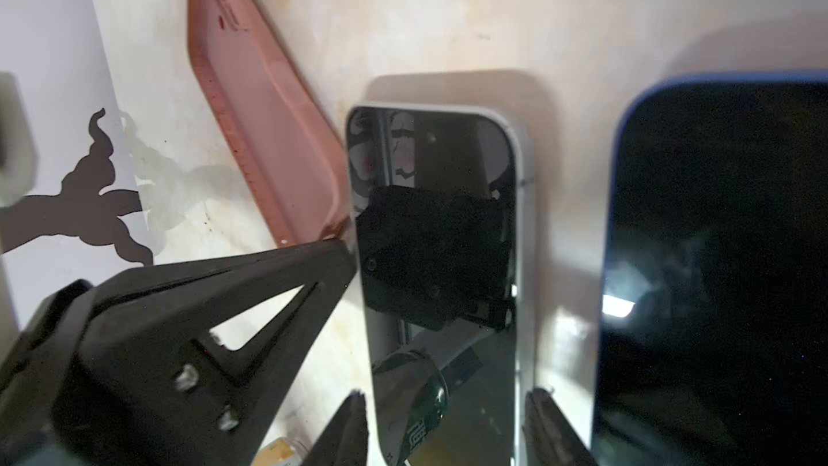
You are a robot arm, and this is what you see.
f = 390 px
TCP lateral offset to the bare phone seen at (x=439, y=162): 0.3 cm left.
tool-frame planar TCP move to the pink case seen at (x=278, y=131): 8.4 cm left / 2.9 cm up.
Fingers up or down in cam image for the bare phone seen at (x=439, y=162): Up.
